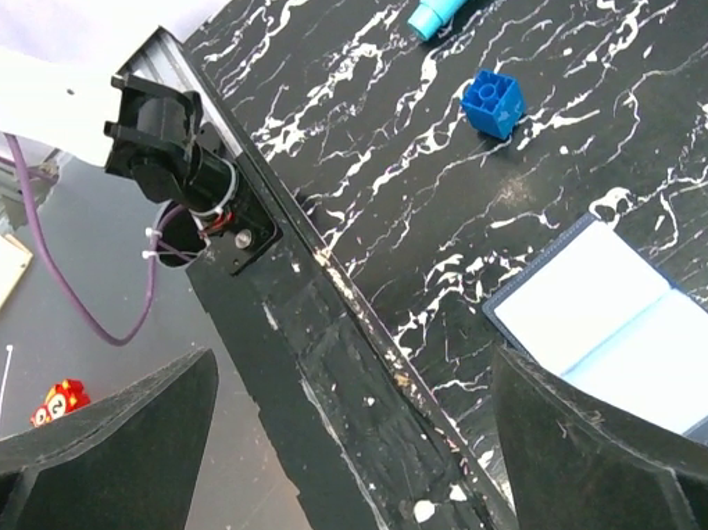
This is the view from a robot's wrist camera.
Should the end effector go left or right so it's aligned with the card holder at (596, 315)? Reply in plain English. With the gripper as reference, the card holder at (596, 315) sits to the right.
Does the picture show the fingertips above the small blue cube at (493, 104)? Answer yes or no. No.
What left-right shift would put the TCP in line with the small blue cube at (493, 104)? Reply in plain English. For the fingers to line up with the small blue cube at (493, 104), the hand should shift 10.6cm right.
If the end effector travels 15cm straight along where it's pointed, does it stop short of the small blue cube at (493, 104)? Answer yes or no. Yes.
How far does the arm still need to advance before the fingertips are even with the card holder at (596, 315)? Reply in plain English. The approach depth from the fingertips to the card holder at (596, 315) is about 14.0cm.
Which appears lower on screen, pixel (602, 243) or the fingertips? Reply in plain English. The fingertips are lower in the picture.
